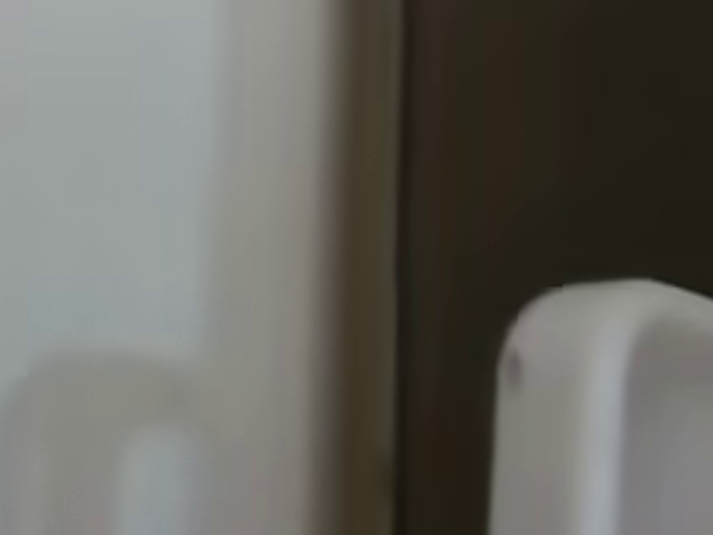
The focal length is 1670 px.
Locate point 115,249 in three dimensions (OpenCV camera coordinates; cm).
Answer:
(-2.9, -0.2, 19.9)

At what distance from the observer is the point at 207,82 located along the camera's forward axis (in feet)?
0.704

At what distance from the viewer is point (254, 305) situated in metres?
0.213

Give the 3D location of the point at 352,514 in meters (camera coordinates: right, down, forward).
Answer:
(0.000, 0.032, 0.219)

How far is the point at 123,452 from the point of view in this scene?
19.3 cm

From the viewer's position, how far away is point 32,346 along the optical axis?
187mm

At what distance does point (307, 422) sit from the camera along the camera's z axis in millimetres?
216

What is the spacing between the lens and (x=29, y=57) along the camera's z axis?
0.195 m

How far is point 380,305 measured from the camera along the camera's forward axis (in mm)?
230

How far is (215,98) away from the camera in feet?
0.705

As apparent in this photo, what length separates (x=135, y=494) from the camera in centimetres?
19.4
